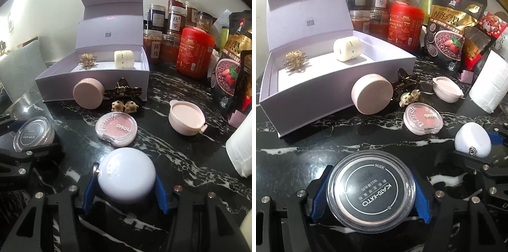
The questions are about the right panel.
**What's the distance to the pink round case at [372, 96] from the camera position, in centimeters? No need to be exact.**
15

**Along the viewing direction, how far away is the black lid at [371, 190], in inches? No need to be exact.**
3

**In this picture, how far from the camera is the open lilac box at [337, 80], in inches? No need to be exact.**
5

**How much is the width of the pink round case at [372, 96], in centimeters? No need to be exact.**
5

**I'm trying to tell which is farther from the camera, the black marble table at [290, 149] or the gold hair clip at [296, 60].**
gold hair clip

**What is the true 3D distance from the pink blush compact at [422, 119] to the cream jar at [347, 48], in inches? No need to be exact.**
8

